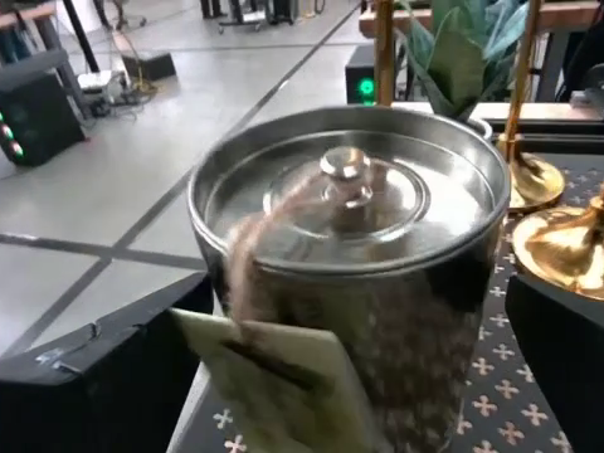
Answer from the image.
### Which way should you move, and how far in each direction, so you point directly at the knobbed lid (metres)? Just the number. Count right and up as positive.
[-0.004, 0.025]

